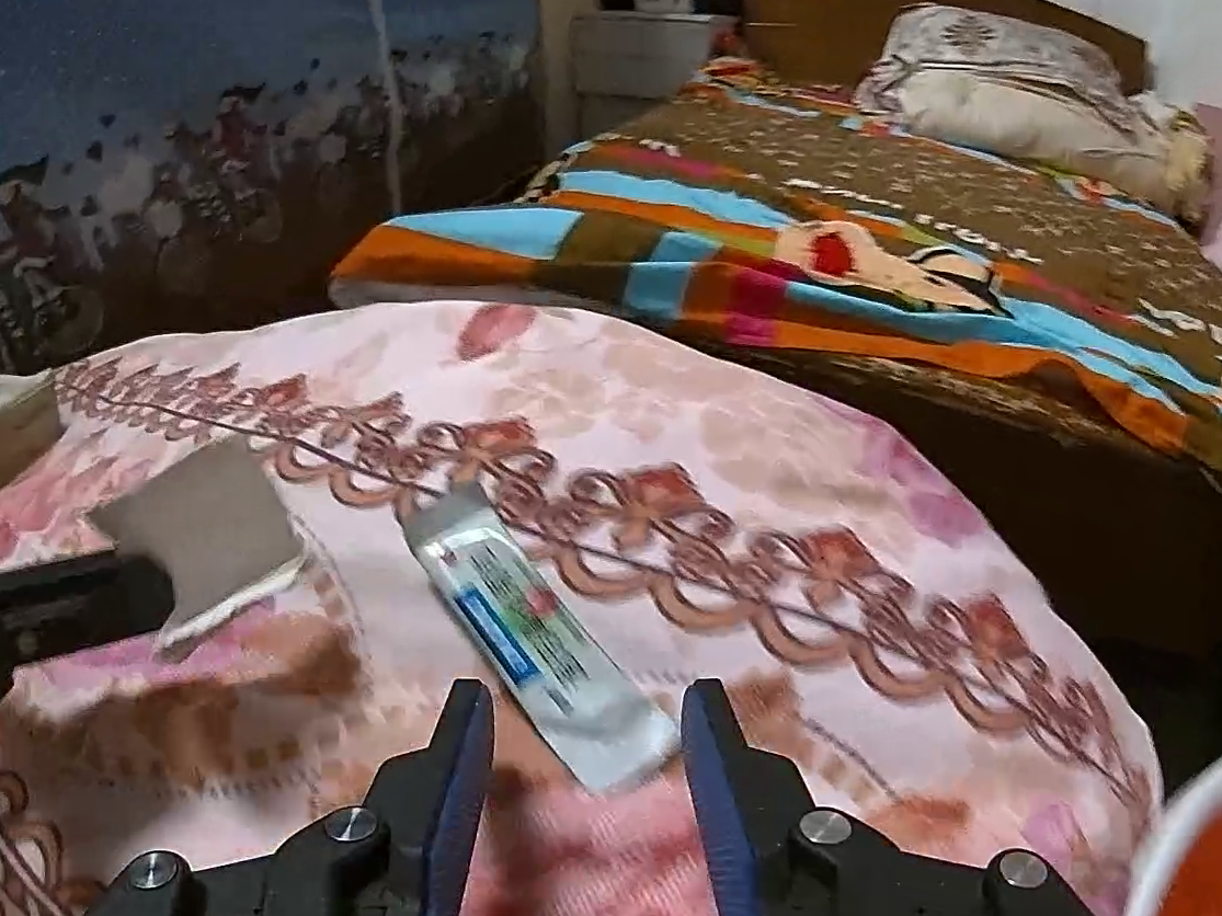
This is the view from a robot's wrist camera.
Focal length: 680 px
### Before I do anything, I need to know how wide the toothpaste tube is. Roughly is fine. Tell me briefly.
It's about 21 mm across.

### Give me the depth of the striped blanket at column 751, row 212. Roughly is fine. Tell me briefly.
Depth: 676 mm.

